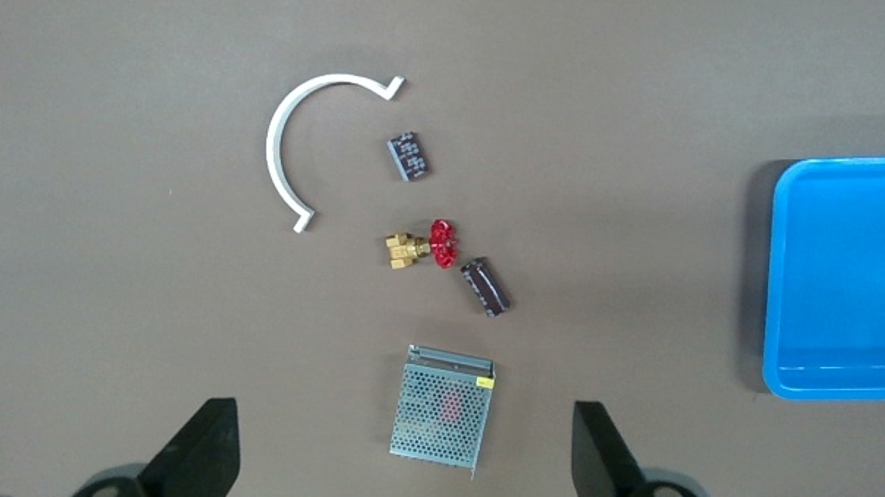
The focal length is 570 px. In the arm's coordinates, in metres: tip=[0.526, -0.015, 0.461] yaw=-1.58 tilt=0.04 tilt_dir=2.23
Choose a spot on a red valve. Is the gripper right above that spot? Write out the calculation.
Red valve: at (443, 240)
Where the gripper would land: (443, 232)
Offset right in the picture ~ 0.000 m
Offset up in the picture ~ -0.008 m
Picture right, in the arm's axes = (cos(yaw), sin(yaw)) = (cos(-1.58), sin(-1.58)) = (-0.009, -1.000)
Picture up, in the arm's axes = (-sin(yaw), cos(yaw)) = (1.000, -0.009)
Move = offset right * picture right + offset up * picture up = 0.000 * (-0.009, -1.000) + (-0.008) * (1.000, -0.009) = (-0.008, 0.000) m
New position = tip + move = (0.526, -0.015) + (-0.008, 0.000) = (0.518, -0.015) m
Length of the move = sqrt((-0.008)**2 + 0.000**2) = 0.008 m
Lined up (within 0.02 m)? 0.008 < 0.02, so yes
